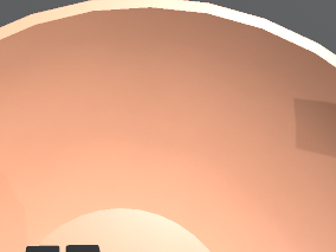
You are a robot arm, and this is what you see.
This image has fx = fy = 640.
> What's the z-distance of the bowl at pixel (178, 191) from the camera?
22.2 centimeters
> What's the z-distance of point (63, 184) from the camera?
21.2 centimeters
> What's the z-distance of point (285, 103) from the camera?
20.0 centimeters
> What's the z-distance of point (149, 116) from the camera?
20.8 centimeters
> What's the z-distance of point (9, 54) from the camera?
16.9 centimeters
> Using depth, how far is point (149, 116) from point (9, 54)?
5.6 centimeters
